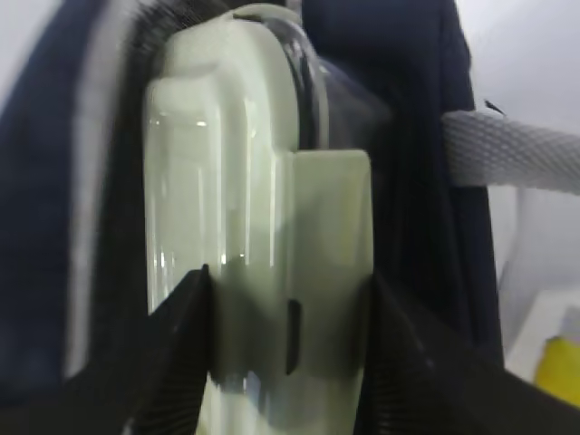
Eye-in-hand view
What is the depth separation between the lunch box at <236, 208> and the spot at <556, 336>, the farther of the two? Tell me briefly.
Approximately 10.8cm.

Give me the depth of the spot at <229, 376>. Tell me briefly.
About 10.3cm.

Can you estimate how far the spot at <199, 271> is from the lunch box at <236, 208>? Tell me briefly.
Close to 2.3cm.

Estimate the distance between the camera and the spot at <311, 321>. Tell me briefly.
I'd estimate 9.1cm.

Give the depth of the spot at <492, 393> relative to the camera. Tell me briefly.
6.5cm.

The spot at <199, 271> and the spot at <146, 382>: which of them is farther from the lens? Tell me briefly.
The more distant is the spot at <199, 271>.

